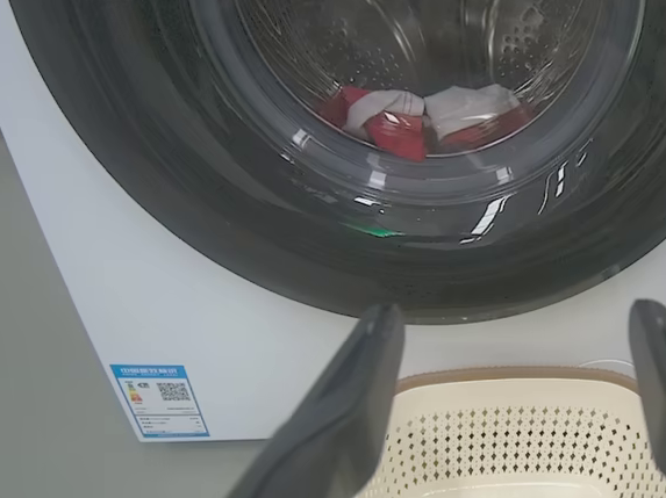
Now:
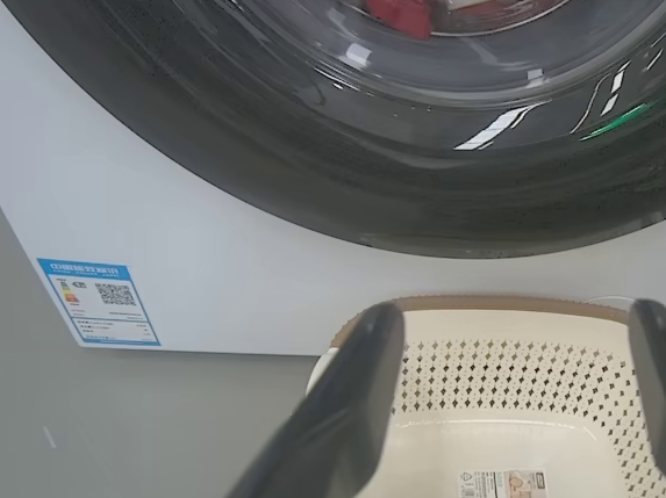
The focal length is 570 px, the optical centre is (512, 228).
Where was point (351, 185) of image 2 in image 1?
[367, 279]
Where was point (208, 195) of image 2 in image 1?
[254, 298]
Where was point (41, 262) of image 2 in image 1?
[112, 368]
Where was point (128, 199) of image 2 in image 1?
[190, 305]
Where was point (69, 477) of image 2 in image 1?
out of view
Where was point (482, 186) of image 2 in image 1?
[472, 271]
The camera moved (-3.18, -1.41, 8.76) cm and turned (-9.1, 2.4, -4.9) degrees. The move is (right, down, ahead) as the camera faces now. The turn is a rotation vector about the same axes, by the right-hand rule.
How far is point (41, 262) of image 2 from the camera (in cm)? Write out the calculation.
In image 1: (112, 368)
Lens distortion: too large to triangulate
Depth by eye ≈ 44.8 cm
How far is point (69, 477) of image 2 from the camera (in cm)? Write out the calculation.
In image 1: out of view, so can't triangulate
Depth by eye ≈ 46.6 cm
